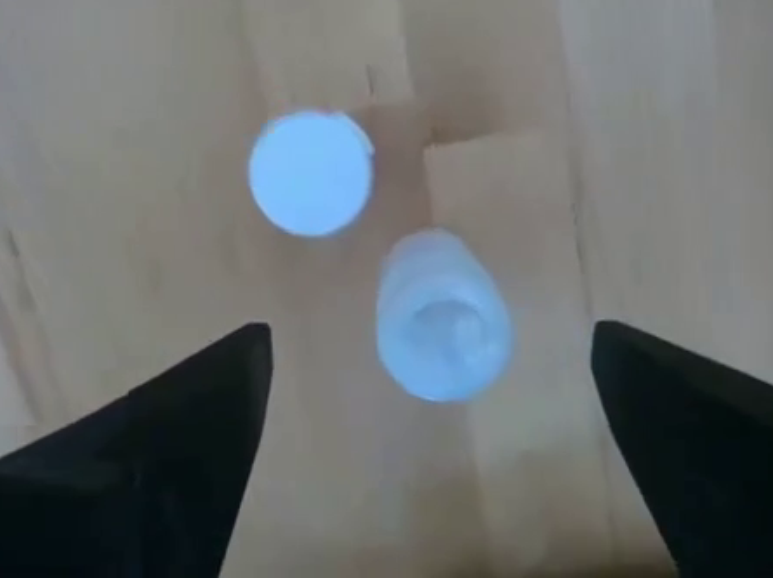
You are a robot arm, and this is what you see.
1. Is it wrong to say that the round white cap at column 311, row 170 sits left of the translucent bottle at column 442, row 316 from the camera's point of view?
A) yes B) no
B
2. Scanning this photo from top to bottom, which of the round white cap at column 311, row 170 or the translucent bottle at column 442, row 316 do you reach last?
A) the translucent bottle B) the round white cap
A
3. Suppose someone rolled the round white cap at column 311, row 170 directly at the translucent bottle at column 442, row 316. Would it head toward the right or left of the photo?
A) left B) right
B
